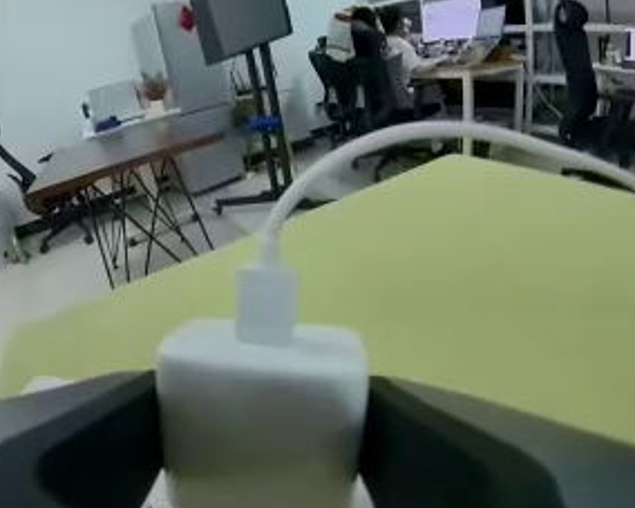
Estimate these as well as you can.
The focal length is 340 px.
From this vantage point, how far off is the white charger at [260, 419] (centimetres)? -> Roughly 9 cm from the viewpoint.
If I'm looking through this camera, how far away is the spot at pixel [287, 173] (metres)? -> Approximately 1.84 m.
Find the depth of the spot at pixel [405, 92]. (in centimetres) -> The depth is 207 cm.
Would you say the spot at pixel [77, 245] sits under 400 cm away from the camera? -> Yes
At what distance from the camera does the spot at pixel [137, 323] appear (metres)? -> Roughly 0.24 m.
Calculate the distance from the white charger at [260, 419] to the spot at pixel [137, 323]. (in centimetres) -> roughly 19 cm
